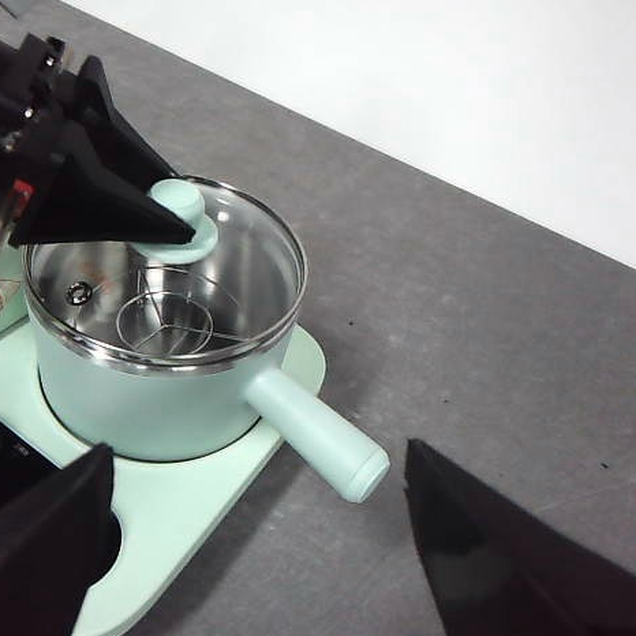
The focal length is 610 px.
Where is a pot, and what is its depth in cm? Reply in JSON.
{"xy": [174, 365], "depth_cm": 29.6}
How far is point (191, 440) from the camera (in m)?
0.345
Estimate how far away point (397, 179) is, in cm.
71.7
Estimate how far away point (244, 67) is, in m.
0.809
